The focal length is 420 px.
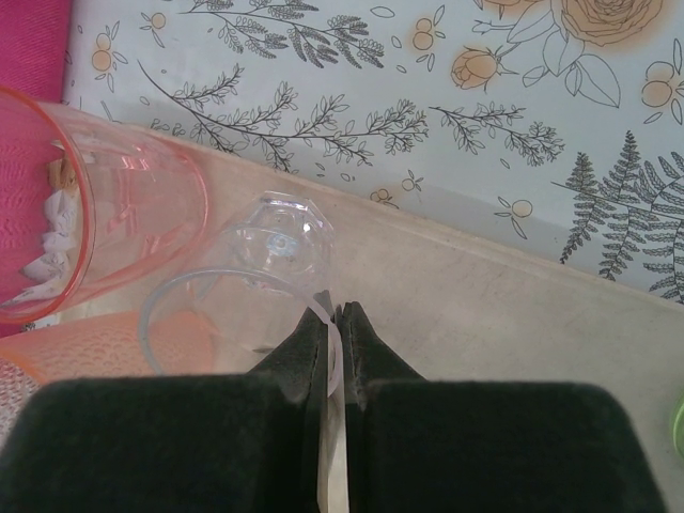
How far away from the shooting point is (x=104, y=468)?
31mm

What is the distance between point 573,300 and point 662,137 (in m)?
0.075

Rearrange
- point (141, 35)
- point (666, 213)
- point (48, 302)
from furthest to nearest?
1. point (141, 35)
2. point (666, 213)
3. point (48, 302)

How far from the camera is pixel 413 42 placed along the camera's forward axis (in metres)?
0.189

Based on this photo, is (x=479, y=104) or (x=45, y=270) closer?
(x=479, y=104)

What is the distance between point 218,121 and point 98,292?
10.7cm

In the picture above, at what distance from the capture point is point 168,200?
0.612 feet

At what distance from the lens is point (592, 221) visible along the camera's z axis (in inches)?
7.12

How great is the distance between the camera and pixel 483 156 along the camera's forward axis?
0.188 metres

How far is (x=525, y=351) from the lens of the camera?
19.3cm

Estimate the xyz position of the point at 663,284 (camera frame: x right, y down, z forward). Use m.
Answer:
(0.136, 0.013, 0.177)

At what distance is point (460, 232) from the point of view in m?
0.192

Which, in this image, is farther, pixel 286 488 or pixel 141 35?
pixel 141 35

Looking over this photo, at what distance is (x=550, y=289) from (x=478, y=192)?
5.4 cm

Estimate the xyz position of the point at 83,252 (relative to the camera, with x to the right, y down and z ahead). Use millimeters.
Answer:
(-86, -1, 138)

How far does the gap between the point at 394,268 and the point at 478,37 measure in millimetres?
109

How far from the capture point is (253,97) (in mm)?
213
